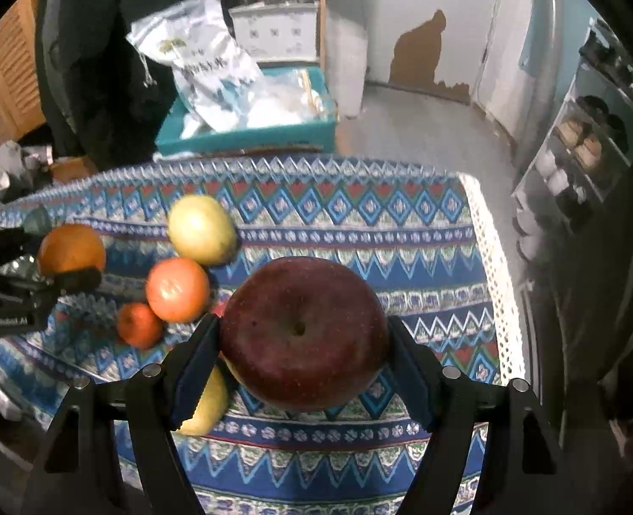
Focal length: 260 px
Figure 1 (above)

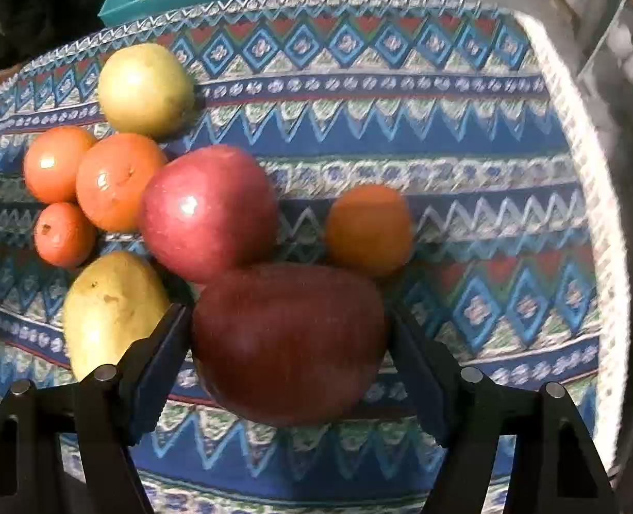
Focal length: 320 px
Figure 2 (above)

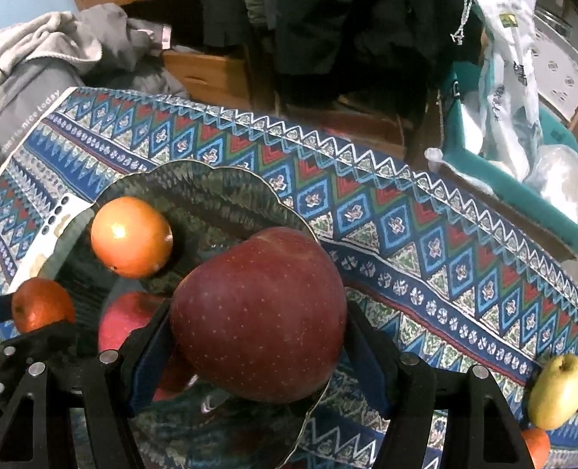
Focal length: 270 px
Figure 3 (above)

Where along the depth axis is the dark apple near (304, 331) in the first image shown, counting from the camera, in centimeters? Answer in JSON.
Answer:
{"result_cm": 9.6}
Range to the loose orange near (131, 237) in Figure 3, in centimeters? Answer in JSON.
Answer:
{"result_cm": 16.1}
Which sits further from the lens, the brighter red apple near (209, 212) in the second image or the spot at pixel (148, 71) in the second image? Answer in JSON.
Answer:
{"result": "spot at pixel (148, 71) in the second image"}
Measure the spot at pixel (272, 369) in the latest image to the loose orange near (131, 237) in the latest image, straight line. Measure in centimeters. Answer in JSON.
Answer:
{"result_cm": 14.0}
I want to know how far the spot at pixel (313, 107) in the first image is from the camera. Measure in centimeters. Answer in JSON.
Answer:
{"result_cm": 40.7}
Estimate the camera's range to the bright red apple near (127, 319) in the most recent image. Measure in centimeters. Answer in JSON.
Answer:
{"result_cm": 11.9}
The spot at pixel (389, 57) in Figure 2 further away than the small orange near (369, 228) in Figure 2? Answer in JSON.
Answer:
{"result": true}
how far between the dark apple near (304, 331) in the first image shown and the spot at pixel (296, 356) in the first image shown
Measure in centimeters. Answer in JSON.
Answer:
{"result_cm": 1.0}
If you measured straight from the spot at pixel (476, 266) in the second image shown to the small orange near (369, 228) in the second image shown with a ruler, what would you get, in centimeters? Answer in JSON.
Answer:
{"result_cm": 7.8}
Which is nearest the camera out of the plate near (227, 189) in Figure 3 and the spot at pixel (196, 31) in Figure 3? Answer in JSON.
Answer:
{"result": "plate near (227, 189) in Figure 3"}
